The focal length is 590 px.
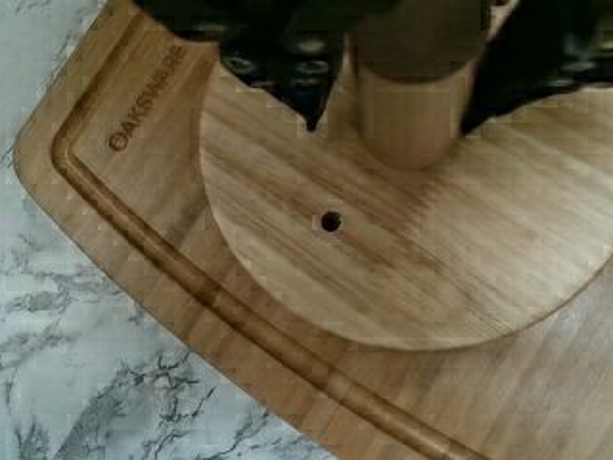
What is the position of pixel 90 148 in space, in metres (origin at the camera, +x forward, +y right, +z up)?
(0.234, -0.086, 0.033)

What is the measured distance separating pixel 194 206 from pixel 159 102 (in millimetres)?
45

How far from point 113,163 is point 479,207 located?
139 millimetres

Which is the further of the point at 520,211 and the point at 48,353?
the point at 48,353

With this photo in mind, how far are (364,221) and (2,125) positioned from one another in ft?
0.588

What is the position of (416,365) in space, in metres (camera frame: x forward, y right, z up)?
(0.202, 0.037, -0.046)

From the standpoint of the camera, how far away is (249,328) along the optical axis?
21.2 cm

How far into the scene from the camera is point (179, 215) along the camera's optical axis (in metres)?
0.223

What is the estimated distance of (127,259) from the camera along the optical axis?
0.733 feet

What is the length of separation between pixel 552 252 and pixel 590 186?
0.022m

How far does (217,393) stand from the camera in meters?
0.228

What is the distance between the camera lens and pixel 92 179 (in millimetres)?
231

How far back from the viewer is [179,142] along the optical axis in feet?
0.748

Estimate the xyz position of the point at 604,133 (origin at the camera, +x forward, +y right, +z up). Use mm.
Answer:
(177, 87, 28)

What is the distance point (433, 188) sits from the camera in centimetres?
18.3

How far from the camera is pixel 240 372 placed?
8.27 inches

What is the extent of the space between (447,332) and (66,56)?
0.672ft

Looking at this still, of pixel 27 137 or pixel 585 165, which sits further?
pixel 27 137

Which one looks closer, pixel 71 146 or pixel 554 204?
pixel 554 204

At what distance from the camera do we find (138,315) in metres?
0.238

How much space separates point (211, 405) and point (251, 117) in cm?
11.1
